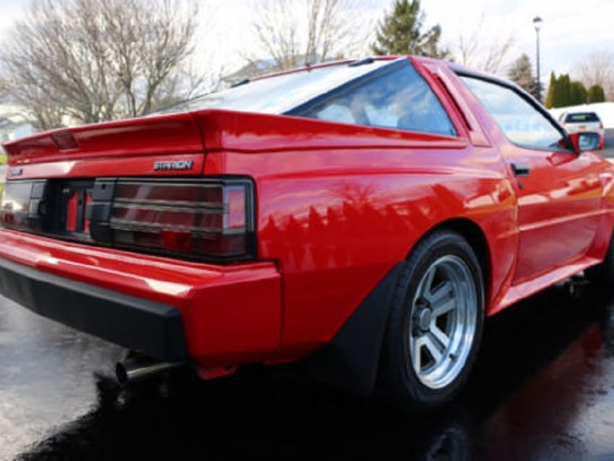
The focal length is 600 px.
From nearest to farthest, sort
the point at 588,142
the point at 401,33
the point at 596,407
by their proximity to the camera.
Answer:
the point at 596,407 → the point at 588,142 → the point at 401,33

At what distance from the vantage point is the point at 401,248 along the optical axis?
7.57 ft

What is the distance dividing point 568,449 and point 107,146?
2.11 meters

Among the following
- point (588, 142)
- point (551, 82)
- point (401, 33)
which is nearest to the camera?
point (588, 142)

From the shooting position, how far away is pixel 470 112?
2993 millimetres

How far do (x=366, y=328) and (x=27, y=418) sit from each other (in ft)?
5.10

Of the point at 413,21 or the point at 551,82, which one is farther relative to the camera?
the point at 551,82

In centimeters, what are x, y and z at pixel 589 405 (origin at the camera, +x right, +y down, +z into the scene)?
(125, 77, 261)

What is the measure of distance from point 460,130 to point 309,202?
117 cm

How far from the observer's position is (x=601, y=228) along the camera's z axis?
13.7 ft

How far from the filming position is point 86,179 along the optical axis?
98.6 inches

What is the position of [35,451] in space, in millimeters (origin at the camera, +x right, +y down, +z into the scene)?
(-1055, 861, 2342)

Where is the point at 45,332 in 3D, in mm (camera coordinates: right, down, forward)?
(-1670, 653, 3838)

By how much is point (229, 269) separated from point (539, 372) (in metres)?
1.89

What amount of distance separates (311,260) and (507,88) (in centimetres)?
217

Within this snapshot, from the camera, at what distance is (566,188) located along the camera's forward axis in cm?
359

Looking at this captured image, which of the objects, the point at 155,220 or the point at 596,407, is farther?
the point at 596,407

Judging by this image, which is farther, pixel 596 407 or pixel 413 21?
pixel 413 21

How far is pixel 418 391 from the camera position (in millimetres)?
2453

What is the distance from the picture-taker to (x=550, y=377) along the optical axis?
2.93 metres

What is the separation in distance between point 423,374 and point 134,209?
141 cm

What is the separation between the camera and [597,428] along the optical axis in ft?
7.85

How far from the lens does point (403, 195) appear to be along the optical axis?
2.33 meters
